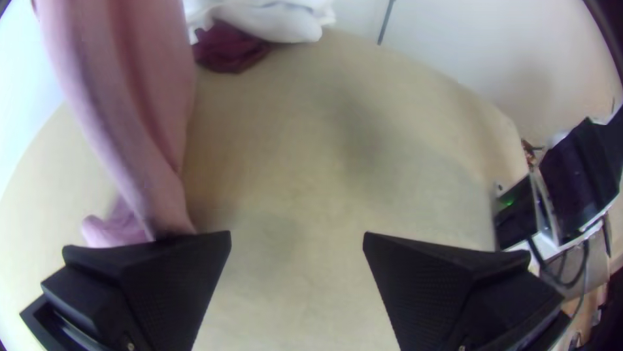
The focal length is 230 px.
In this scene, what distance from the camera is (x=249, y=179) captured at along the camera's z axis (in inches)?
6.35

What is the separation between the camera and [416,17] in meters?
0.73

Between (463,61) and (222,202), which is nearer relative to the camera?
(222,202)

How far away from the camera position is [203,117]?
0.623 feet

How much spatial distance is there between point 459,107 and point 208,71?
33.6 centimetres

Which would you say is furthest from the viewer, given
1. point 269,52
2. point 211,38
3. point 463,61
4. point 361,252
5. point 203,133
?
point 463,61

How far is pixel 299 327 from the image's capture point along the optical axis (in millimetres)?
112

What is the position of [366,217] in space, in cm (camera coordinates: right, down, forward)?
(4.0, 3.0, 15.7)

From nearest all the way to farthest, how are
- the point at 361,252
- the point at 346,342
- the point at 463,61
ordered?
1. the point at 346,342
2. the point at 361,252
3. the point at 463,61

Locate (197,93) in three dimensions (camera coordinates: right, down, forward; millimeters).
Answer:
(-120, -89, 208)

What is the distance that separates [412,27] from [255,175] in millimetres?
1038

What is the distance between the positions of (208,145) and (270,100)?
0.08m

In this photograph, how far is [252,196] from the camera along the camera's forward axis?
0.15 m

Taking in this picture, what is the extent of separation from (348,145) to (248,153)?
0.08m

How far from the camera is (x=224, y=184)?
6.17 inches

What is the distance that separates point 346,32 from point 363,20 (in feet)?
2.31

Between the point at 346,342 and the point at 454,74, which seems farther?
the point at 454,74

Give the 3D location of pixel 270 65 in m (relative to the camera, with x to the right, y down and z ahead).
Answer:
(-0.047, -0.132, 0.245)

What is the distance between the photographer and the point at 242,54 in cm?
22.8

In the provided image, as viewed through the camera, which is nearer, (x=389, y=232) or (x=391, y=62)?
(x=389, y=232)

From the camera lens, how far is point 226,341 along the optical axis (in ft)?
0.33

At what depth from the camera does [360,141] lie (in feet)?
0.64

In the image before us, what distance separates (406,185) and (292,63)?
191 millimetres
